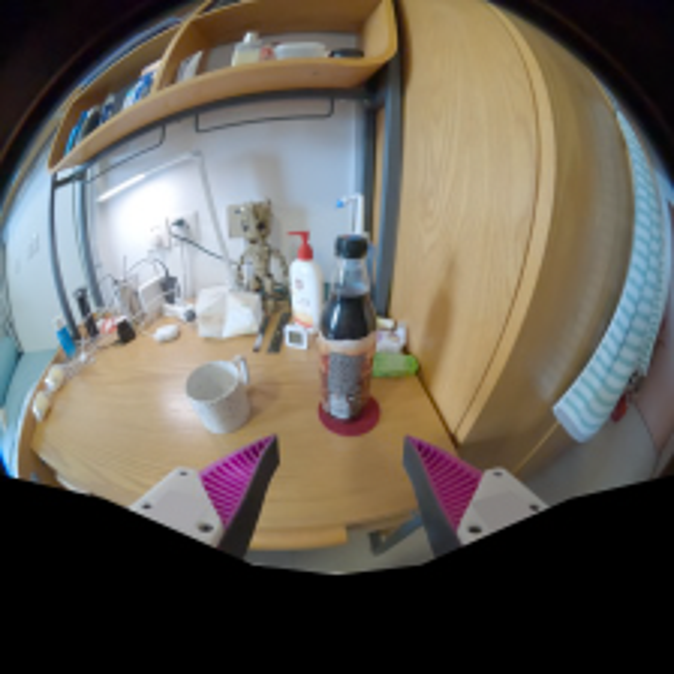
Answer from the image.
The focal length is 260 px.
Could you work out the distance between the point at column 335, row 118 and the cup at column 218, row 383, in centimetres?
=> approx. 64.8 centimetres
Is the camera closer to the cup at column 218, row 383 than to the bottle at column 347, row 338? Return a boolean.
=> false
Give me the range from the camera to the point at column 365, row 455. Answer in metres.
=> approx. 0.306 metres
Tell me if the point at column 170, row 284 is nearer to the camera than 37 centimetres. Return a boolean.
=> false
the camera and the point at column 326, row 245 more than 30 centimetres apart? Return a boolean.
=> true
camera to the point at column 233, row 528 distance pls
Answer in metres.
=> approx. 0.064 metres
